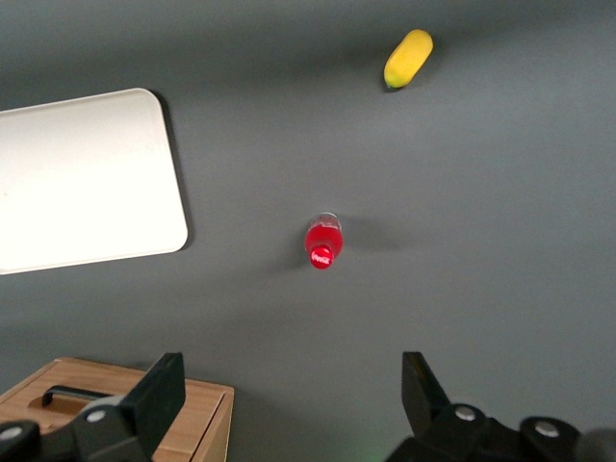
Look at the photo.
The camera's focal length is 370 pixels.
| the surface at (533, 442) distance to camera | 8 centimeters. |
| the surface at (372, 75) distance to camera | 56 centimeters. |
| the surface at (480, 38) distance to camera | 54 centimeters. |
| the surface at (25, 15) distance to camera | 56 centimeters. |
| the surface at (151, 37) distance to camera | 56 centimeters. |
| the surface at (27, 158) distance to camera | 61 centimeters. |
